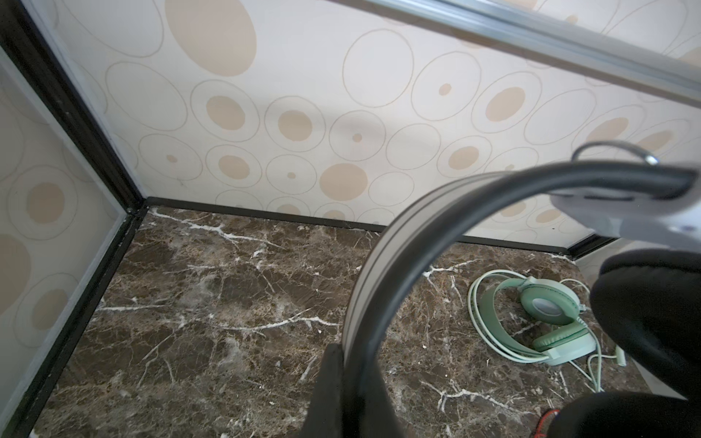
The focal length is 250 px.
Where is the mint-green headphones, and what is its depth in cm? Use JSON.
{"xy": [548, 300], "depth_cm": 52.3}
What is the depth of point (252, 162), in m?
0.48
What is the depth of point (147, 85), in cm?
36.0
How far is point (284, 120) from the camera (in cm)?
41.5
